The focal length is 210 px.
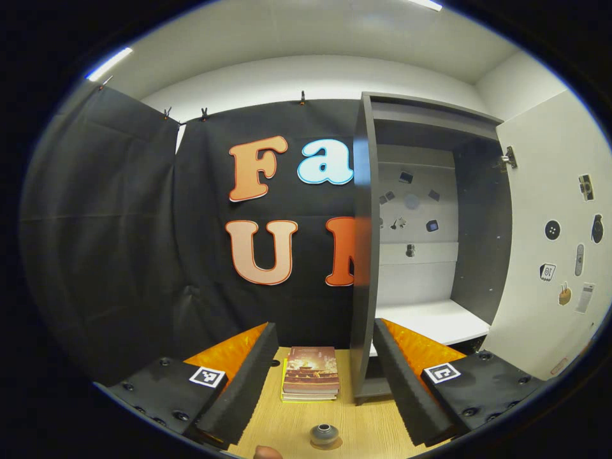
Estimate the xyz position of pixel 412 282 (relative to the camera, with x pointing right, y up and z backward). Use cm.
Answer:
(35.8, -20.3, -60.0)

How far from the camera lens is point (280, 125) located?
853 mm

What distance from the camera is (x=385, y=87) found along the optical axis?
3.065 feet

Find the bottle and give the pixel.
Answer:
(324, 435)

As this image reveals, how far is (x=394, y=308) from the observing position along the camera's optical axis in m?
0.565

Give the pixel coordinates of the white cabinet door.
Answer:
(558,242)

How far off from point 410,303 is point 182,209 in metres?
1.067

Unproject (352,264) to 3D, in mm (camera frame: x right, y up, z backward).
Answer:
(180, -156, -761)

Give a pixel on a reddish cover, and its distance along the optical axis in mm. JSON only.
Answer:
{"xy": [310, 374], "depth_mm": 494}

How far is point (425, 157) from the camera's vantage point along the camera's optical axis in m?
0.598

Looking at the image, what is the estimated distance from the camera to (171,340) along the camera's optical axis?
64.1 cm

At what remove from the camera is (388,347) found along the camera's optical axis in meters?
0.099

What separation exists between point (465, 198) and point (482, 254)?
0.747ft

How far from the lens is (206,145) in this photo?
0.893 meters

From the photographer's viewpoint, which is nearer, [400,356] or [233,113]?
[400,356]

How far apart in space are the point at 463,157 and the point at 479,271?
43.3cm

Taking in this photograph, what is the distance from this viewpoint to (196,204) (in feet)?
2.915

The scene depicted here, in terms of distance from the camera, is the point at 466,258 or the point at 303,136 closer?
the point at 466,258

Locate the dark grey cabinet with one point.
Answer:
[364,255]

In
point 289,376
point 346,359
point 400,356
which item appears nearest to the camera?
point 400,356

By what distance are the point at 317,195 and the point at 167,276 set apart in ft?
2.543
